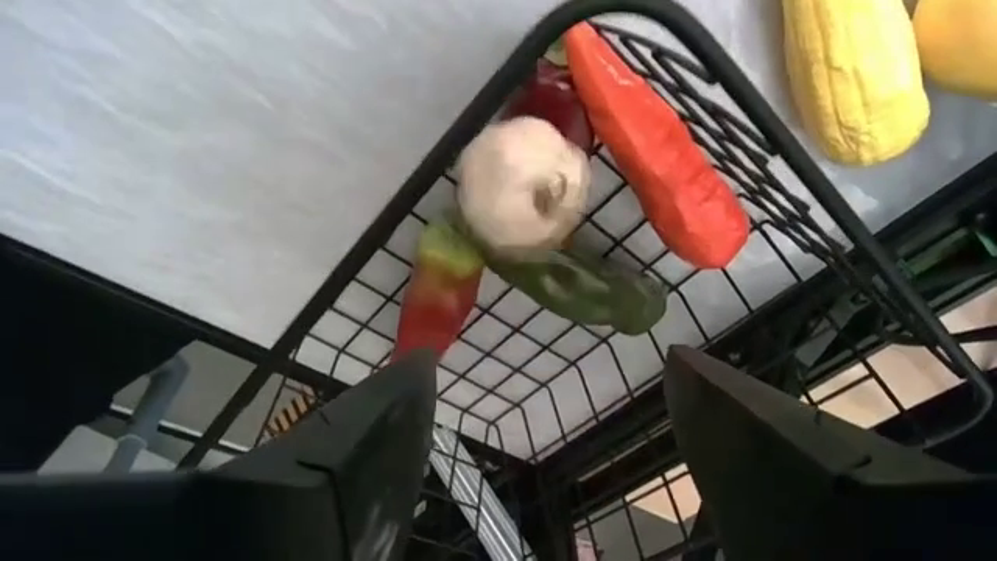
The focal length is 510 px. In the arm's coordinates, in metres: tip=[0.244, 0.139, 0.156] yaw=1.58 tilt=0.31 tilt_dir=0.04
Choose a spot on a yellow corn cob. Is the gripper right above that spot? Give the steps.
Yellow corn cob: at (852, 78)
Going straight down, the gripper lands at: (530, 167)
Error right in the picture ≈ 0.128 m
Error up in the picture ≈ 0.023 m
Picture right, in the arm's axes = (cos(yaw), sin(yaw)) = (cos(1.58), sin(1.58)) = (-0.009, 1.000)
Picture up, in the arm's axes = (-sin(yaw), cos(yaw)) = (-1.000, -0.009)
Move = error right × picture right + error up × picture up = 0.128 × (-0.009, 1.000) + 0.023 × (-1.000, -0.009) = (-0.024, 0.128) m
Target = tip + move = (0.244, 0.139) + (-0.024, 0.128) = (0.220, 0.267) m
Length of the move = √((-0.024)² + 0.128²) = 0.130 m
Lined up (within 0.02 m)? 0.130 ≥ 0.02, so no
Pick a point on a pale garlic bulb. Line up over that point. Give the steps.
Pale garlic bulb: at (522, 184)
Going straight down, the gripper lands at: (530, 167)
Error right in the picture ≈ -0.003 m
Error up in the picture ≈ -0.006 m
Picture right, in the arm's axes = (cos(yaw), sin(yaw)) = (cos(1.58), sin(1.58)) = (-0.009, 1.000)
Picture up, in the arm's axes = (-sin(yaw), cos(yaw)) = (-1.000, -0.009)
Move = error right × picture right + error up × picture up = -0.003 × (-0.009, 1.000) + (-0.006) × (-1.000, -0.009) = (0.006, -0.003) m
Target = tip + move = (0.244, 0.139) + (0.006, -0.003) = (0.250, 0.136) m
Length of the move = √(0.006² + (-0.003)²) = 0.007 m
Lined up already (within 0.02 m)? 0.007 < 0.02, so yes
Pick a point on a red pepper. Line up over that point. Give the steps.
Red pepper: at (424, 304)
Going straight down, the gripper lands at: (530, 167)
Error right in the picture ≈ -0.052 m
Error up in the picture ≈ -0.093 m
Picture right, in the arm's axes = (cos(yaw), sin(yaw)) = (cos(1.58), sin(1.58)) = (-0.009, 1.000)
Picture up, in the arm's axes = (-sin(yaw), cos(yaw)) = (-1.000, -0.009)
Move = error right × picture right + error up × picture up = -0.052 × (-0.009, 1.000) + (-0.093) × (-1.000, -0.009) = (0.093, -0.051) m
Target = tip + move = (0.244, 0.139) + (0.093, -0.051) = (0.337, 0.088) m
Length of the move = √(0.093² + (-0.051)²) = 0.106 m
Lined up already (within 0.02 m)? 0.106 ≥ 0.02, so no
